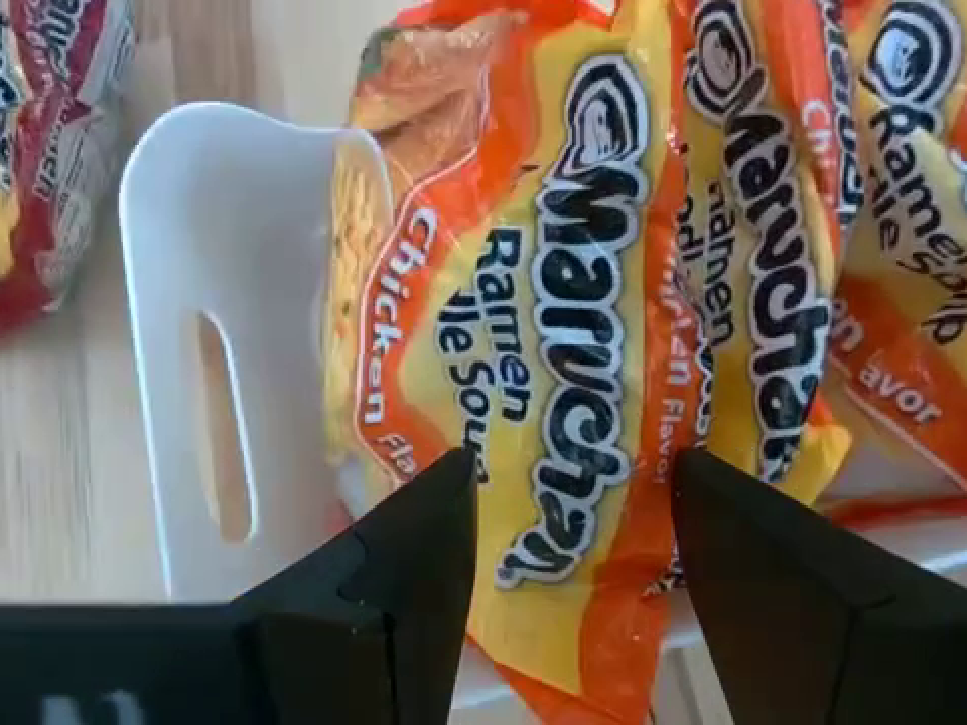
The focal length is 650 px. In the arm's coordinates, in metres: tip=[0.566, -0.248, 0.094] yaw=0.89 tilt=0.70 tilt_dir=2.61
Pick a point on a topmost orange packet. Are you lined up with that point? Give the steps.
Topmost orange packet: at (550, 405)
Going straight down, the gripper lands at: (580, 478)
Offset right in the picture ≈ -0.004 m
Offset up in the picture ≈ 0.010 m
Picture right, in the arm's axes = (cos(yaw), sin(yaw)) = (cos(0.89), sin(0.89)) = (0.629, 0.777)
Picture up, in the arm's axes = (-sin(yaw), cos(yaw)) = (-0.777, 0.629)
Move = offset right × picture right + offset up × picture up = -0.004 × (0.629, 0.777) + 0.010 × (-0.777, 0.629) = (-0.010, 0.003) m
Target = tip + move = (0.566, -0.248) + (-0.010, 0.003) = (0.556, -0.245) m
Distance to move = √((-0.010)² + 0.003²) = 0.010 m
Lined up (within 0.02 m)? 0.010 < 0.02, so yes
